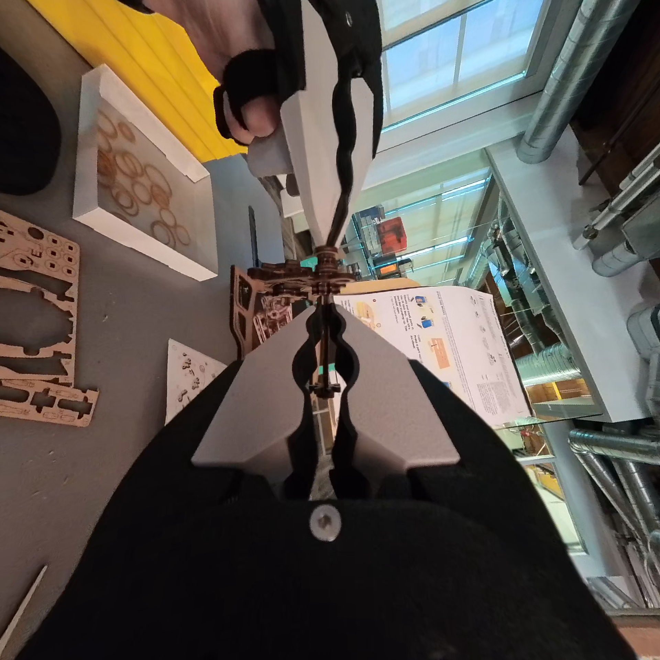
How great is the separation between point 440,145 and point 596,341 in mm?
2472

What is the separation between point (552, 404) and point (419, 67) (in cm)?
378.3

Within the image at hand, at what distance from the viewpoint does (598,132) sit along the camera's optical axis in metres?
2.749

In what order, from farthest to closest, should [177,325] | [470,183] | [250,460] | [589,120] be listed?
1. [470,183]
2. [589,120]
3. [177,325]
4. [250,460]

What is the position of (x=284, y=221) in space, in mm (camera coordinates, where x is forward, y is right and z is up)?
(3445, -562, 1345)

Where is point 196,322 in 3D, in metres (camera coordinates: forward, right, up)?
(0.391, -0.189, 0.010)

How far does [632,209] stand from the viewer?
2.059 metres

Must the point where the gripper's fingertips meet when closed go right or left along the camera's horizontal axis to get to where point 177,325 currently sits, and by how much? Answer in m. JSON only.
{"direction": "left", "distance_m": 0.195}

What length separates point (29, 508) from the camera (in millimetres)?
190

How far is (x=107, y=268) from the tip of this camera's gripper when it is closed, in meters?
0.266

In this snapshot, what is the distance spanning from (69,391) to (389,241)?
428.4cm

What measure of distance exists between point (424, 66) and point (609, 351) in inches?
118.86

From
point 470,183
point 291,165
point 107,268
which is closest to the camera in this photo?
point 291,165

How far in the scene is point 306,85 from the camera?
119mm

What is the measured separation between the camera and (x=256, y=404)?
3.09 inches

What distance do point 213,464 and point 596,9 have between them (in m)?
3.231

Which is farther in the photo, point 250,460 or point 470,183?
point 470,183

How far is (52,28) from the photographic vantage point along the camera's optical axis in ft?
0.940

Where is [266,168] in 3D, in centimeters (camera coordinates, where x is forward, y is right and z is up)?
(15.2, -3.5, 8.8)

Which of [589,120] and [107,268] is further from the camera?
[589,120]

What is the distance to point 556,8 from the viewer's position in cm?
228.4

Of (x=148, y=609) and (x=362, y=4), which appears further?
(x=362, y=4)

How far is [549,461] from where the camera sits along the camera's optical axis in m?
3.275

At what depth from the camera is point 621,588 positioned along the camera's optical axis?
2922 millimetres

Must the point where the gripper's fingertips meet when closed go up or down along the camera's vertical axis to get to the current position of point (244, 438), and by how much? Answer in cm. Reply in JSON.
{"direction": "down", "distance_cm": 4.0}

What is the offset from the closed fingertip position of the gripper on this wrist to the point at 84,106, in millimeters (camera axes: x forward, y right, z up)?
(140, -259, 223)

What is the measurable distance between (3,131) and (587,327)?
10.744 ft
